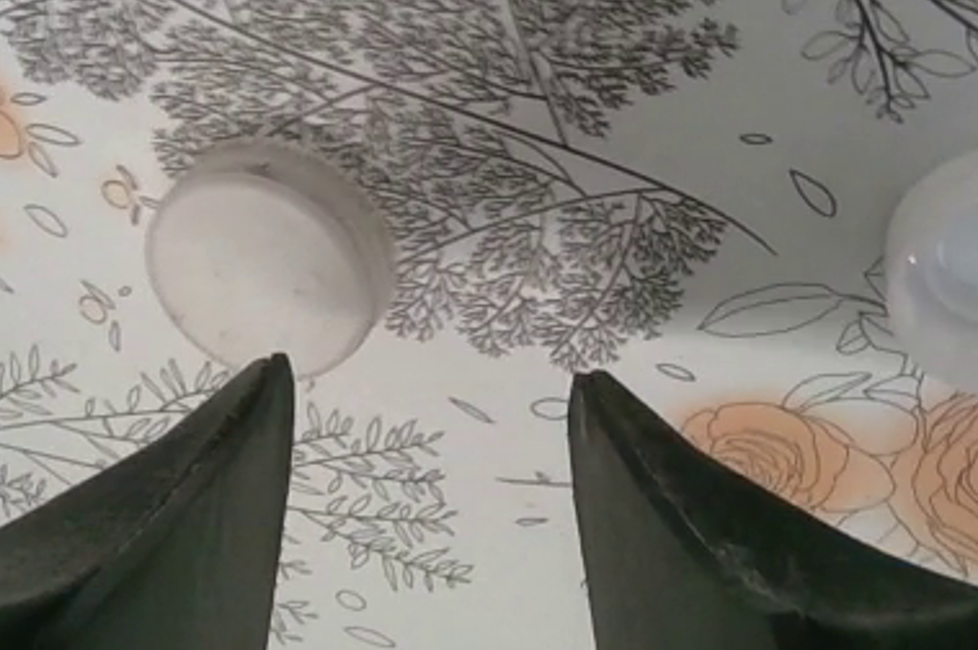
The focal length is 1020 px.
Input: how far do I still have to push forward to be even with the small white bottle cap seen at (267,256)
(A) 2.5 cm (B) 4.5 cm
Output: A
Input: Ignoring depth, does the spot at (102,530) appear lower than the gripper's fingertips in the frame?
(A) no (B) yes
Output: B
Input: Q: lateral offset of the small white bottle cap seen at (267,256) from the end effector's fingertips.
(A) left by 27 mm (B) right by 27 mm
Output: A
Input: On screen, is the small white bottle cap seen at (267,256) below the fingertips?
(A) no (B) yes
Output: A
